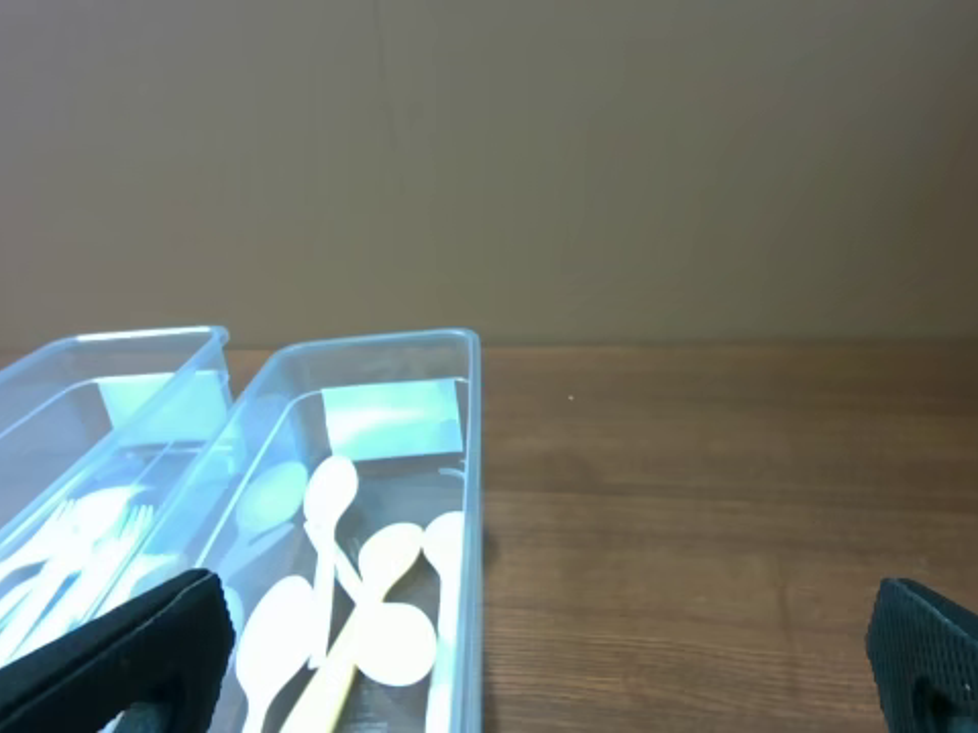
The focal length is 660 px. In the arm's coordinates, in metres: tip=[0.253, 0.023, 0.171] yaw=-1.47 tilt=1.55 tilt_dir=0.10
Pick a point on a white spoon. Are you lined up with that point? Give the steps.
White spoon: pixel (443, 540)
Going straight down, the gripper lands: below the picture
Gap right in the picture: about -0.073 m
Gap up in the picture: about 0.224 m
Picture right, in the arm's axes = (cos(yaw), sin(yaw)) = (cos(-1.47), sin(-1.47)) = (0.101, -0.995)
Picture up, in the arm's axes = (-sin(yaw), cos(yaw)) = (0.995, 0.101)
Move = gap right * picture right + gap up * picture up = -0.073 * (0.101, -0.995) + 0.224 * (0.995, 0.101) = (0.216, 0.095) m
New position = tip + move = (0.253, 0.023) + (0.216, 0.095) = (0.469, 0.118) m
Length of the move = sqrt(0.216^2 + 0.095^2) = 0.236 m
Lined up (within 0.02 m)? 0.236 >= 0.02, so no
